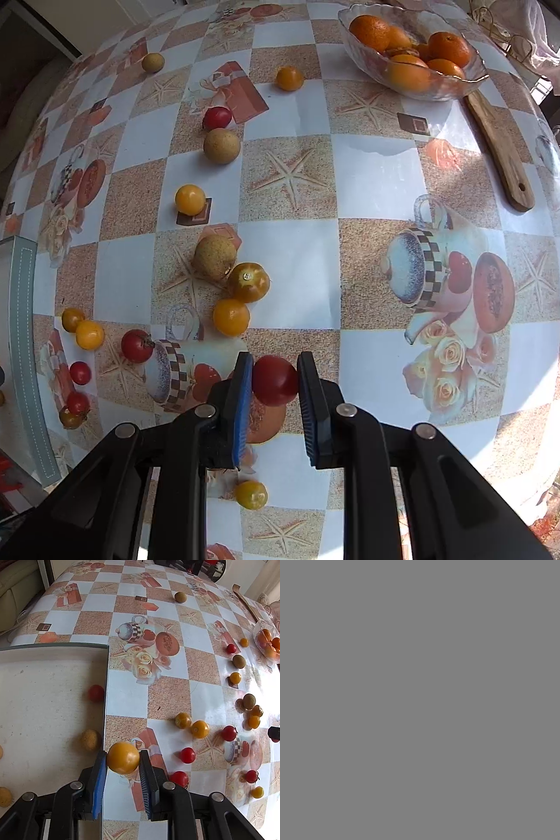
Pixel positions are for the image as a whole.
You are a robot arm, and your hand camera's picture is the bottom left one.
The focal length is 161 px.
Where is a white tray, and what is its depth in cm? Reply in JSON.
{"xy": [33, 651], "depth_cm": 19.2}
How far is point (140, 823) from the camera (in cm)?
16.7
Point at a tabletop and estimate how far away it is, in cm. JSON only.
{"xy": [171, 697], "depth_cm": 21.6}
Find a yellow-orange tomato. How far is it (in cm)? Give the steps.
Pixel: (123, 757)
Opposite edges: (118, 773), (128, 741)
Size in the image = sqrt((128 - 118)^2 + (773 - 741)^2) = 34 px
Real size ≈ 2.5 cm
Depth = focal length * real size / size in the image = 161 * 2.5 / 34 = 11.8 cm
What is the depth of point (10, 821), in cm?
4.3
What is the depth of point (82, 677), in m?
0.21
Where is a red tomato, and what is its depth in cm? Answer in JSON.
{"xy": [95, 693], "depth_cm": 19.0}
